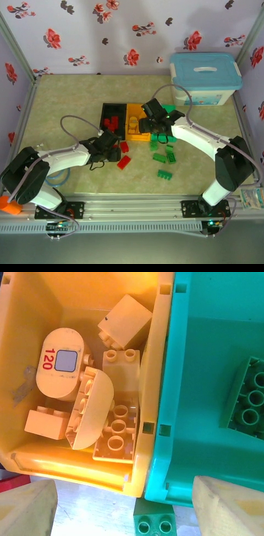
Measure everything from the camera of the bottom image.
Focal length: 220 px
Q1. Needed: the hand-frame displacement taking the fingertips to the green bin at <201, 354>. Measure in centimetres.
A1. right: 7.5 cm, up: 3.0 cm, forward: 13.5 cm

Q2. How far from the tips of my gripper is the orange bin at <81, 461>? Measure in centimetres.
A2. 8.0 cm

